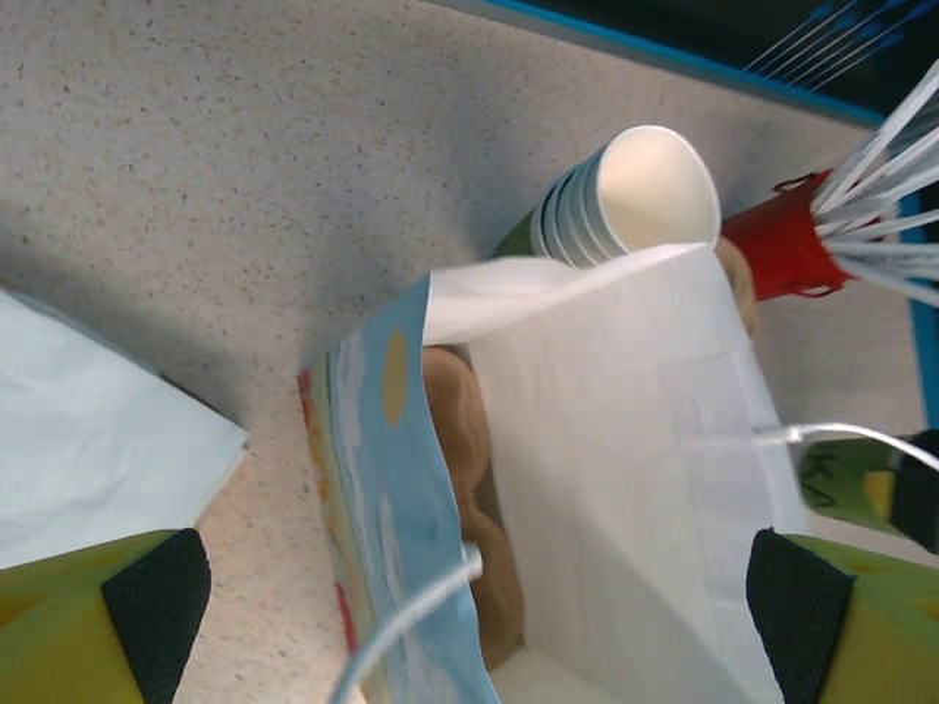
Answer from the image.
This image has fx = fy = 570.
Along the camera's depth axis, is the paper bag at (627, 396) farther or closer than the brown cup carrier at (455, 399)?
closer
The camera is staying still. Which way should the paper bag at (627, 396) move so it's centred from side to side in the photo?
left
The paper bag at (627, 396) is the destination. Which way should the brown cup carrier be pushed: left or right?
right
